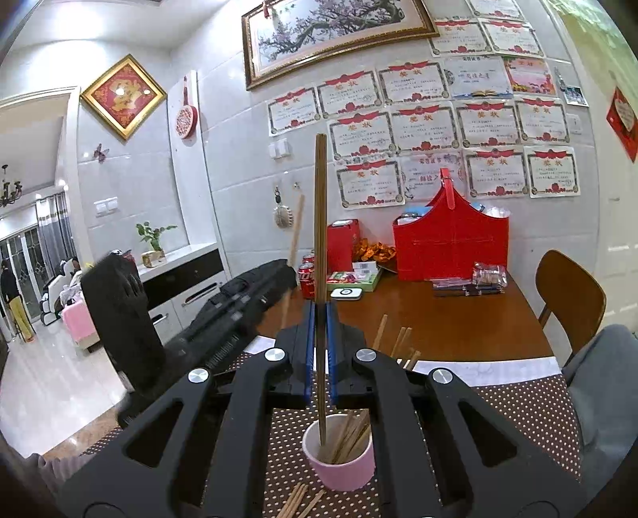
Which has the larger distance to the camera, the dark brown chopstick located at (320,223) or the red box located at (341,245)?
red box
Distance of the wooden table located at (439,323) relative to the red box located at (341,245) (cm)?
51.3
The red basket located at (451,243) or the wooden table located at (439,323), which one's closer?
wooden table
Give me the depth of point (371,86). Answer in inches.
33.6
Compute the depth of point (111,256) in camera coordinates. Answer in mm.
110
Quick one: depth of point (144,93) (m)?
1.134
